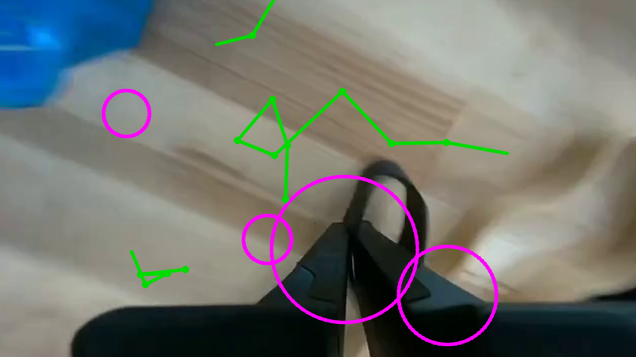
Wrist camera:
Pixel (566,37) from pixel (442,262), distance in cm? Looks like 9.5 cm.
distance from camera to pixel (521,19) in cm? 11.4 cm or so.
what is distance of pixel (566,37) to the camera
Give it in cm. About 11.6 cm.
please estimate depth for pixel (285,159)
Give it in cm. It's 12.4 cm away.
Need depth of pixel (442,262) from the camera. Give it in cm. 13.4 cm or so.
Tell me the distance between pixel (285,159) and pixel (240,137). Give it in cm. My estimate is 1.8 cm.
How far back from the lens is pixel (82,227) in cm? Approximately 12.5 cm.
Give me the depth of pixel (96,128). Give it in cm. 11.7 cm, roughly.
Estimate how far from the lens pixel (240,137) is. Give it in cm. Roughly 12.1 cm from the viewpoint.
